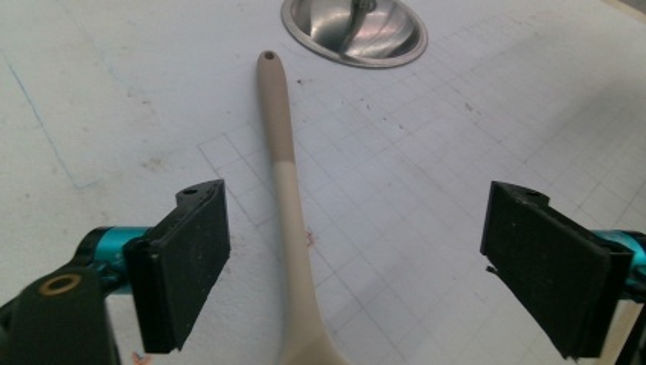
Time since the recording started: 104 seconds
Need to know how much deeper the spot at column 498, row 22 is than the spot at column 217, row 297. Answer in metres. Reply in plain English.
It's 0.218 m deeper.
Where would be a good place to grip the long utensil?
Around the middle of its handle
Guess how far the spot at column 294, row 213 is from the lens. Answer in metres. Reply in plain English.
Looks like 0.197 m.
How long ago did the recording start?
The recording started 104 seconds ago.
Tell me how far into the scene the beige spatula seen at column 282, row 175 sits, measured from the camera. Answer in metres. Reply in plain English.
Around 0.209 m.
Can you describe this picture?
A long beige kitchen utensil lies between two black gripper fingers on a pale, marked surface, with a round shiny metal object behind it.
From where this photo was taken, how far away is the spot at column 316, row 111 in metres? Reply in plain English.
Roughly 0.253 m from the viewpoint.
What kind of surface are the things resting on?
They are on a whitish surface with faint grid lines and some marks.
